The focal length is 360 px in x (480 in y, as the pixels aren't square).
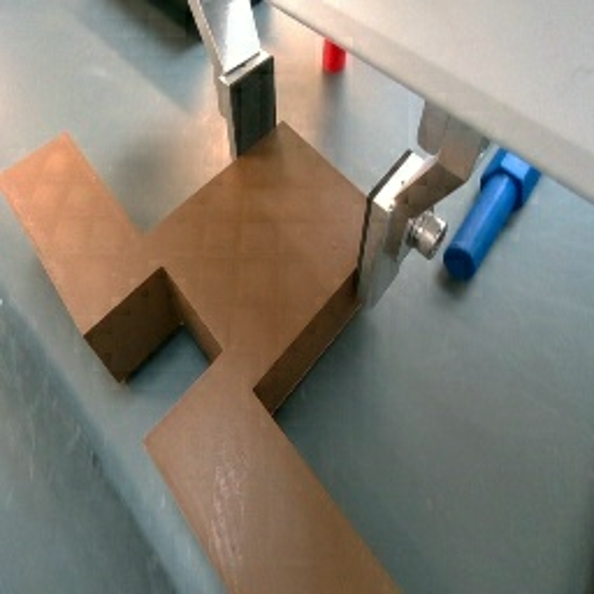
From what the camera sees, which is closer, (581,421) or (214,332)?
(214,332)

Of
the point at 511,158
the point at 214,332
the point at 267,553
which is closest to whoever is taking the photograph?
the point at 267,553

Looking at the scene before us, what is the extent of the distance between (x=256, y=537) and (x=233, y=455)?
0.057ft

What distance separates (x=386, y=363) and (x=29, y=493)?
0.416 ft

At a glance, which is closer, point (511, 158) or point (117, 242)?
point (117, 242)

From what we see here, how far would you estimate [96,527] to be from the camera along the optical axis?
0.360 ft

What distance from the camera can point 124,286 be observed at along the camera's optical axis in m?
0.127

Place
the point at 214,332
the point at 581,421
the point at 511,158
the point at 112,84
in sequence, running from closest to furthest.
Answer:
the point at 214,332 < the point at 581,421 < the point at 511,158 < the point at 112,84

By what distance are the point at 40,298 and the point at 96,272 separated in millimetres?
50

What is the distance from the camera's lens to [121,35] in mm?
244

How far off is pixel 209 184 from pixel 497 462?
0.450ft

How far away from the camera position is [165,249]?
5.25 inches

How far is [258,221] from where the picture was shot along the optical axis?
5.46 inches

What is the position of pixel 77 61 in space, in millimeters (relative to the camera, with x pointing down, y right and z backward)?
(-114, -137, -231)

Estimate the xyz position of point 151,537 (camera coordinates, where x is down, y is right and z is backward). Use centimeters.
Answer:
(6.1, -4.7, -12.1)

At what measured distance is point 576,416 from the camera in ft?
0.465

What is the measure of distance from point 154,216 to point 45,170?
46 millimetres

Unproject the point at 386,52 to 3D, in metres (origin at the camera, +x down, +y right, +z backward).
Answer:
(-0.038, 0.020, -0.075)

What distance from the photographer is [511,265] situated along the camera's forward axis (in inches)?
6.76

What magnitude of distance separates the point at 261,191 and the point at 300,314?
46 millimetres

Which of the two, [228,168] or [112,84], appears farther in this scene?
[112,84]

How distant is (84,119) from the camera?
0.682 feet

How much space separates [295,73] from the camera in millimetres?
231
